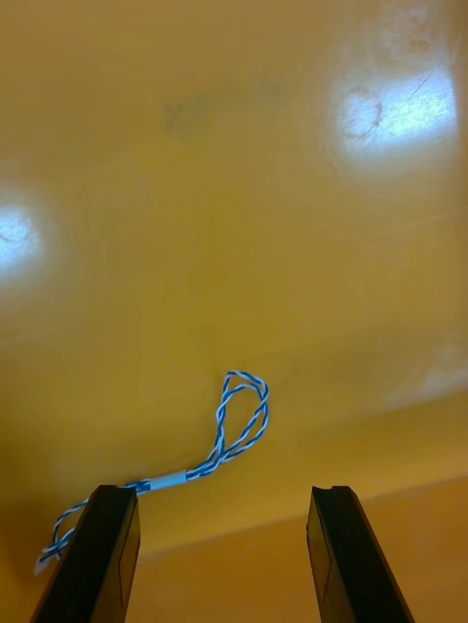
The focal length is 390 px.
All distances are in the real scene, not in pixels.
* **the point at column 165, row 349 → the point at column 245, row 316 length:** 0.04 m
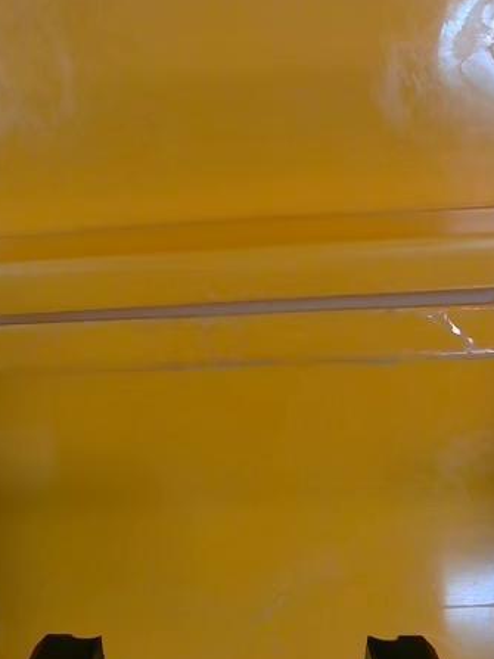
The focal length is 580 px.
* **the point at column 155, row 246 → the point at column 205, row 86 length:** 0.07 m
